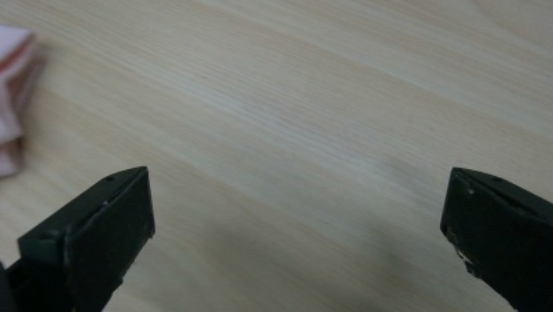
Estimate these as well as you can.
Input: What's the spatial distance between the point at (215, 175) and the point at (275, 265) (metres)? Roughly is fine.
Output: ~0.04 metres
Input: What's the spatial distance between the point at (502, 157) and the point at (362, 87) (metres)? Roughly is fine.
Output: ~0.07 metres
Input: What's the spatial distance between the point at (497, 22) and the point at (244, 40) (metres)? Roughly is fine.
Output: ~0.13 metres
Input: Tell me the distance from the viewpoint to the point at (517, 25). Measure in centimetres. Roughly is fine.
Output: ~15 centimetres
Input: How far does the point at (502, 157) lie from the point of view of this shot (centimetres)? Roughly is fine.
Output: ~13 centimetres
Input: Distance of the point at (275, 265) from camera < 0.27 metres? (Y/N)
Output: Y
